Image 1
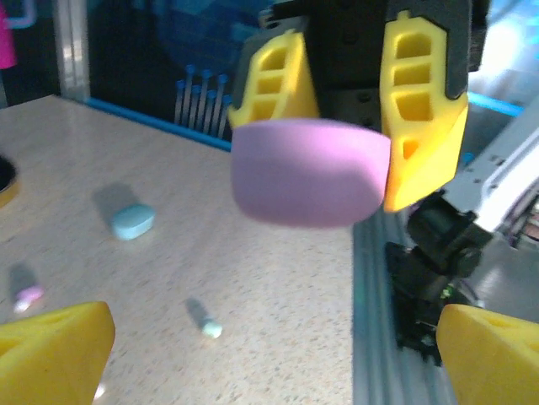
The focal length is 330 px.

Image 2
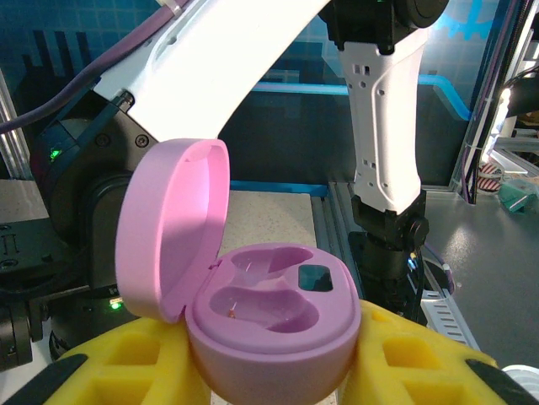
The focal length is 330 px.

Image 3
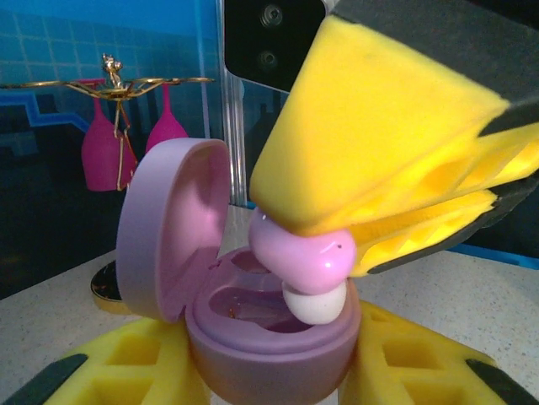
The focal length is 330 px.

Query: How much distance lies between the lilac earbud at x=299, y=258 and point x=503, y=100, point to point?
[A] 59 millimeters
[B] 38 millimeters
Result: B
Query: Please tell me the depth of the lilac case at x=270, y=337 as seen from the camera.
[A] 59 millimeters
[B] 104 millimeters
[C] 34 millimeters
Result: A
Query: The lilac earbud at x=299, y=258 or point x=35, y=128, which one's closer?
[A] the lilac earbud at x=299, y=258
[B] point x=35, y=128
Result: A
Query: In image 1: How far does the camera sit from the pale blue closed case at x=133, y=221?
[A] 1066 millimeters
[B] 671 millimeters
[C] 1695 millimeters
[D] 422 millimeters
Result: D
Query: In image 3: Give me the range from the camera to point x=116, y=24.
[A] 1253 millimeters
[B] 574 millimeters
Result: B
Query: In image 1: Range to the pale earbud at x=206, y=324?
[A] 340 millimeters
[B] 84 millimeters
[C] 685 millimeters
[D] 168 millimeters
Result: A
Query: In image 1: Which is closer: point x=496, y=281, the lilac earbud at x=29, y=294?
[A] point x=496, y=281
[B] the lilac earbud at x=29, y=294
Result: B
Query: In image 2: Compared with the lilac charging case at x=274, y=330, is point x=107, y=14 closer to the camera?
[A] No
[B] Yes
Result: A
